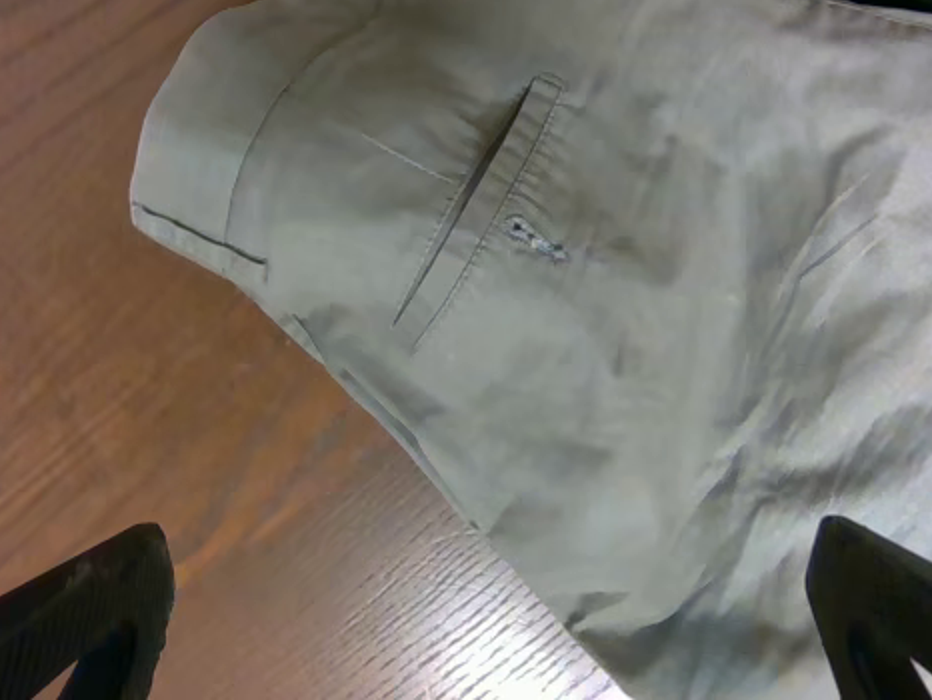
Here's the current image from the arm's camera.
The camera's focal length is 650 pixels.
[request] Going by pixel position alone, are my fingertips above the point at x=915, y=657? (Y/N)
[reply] Y
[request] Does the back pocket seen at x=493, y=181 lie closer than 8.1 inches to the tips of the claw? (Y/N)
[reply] Y
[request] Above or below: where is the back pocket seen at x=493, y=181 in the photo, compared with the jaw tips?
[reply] above
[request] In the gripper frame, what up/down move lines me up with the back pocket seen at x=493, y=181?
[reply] up: 1.1 inches
